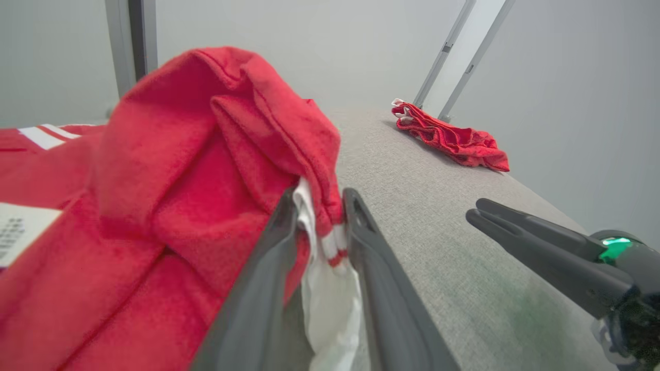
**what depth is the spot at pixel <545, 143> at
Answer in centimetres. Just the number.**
76.4

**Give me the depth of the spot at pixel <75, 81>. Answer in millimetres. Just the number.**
405

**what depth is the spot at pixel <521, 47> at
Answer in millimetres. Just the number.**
771

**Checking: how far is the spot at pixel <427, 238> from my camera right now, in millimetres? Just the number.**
228

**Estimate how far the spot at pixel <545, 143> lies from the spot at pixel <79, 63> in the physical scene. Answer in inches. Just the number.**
45.3

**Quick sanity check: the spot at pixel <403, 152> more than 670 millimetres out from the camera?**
Nope.

